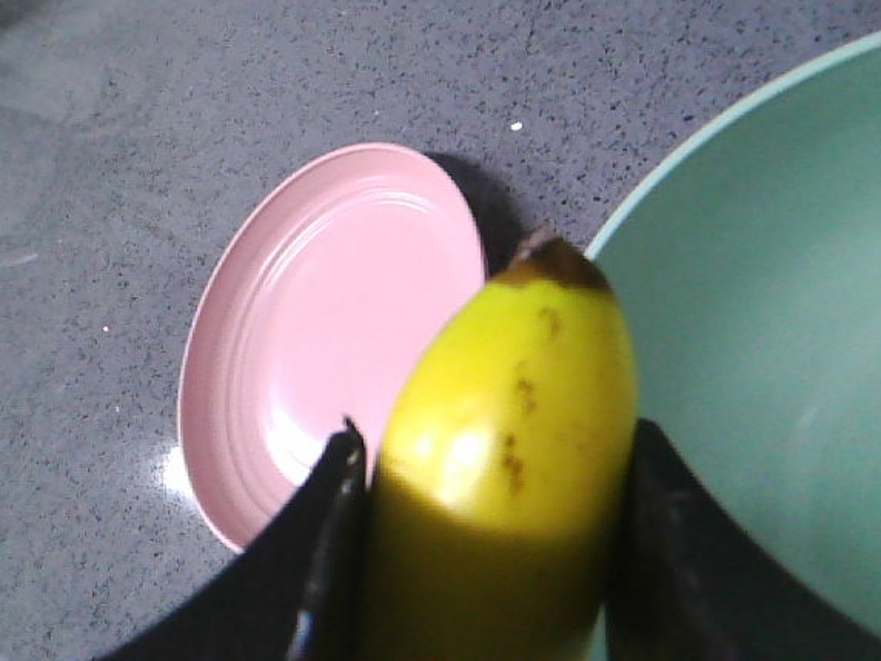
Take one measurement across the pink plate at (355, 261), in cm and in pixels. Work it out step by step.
Physical span ≈ 19.0 cm
Edge pixels: (201, 506), (424, 157)
Span in the image = √((424 − 201)² + (506 − 157)²) = 414 px
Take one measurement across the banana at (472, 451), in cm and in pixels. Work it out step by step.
Physical span ≈ 3.1 cm
Edge pixels: (383, 436), (623, 478)
Span in the image = √((623 − 383)² + (478 − 436)²) = 244 px
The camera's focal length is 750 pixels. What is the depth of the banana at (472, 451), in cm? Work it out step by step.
Depth = focal length × physical span ÷ span in the image = 750 × 3.1 ÷ 244 = 9.5 cm
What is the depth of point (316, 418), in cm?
36.2
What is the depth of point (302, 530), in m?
0.09
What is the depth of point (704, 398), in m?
0.21
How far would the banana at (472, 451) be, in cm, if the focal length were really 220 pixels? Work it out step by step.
Depth = focal length × physical span ÷ span in the image = 220 × 3.1 ÷ 244 = 2.8 cm
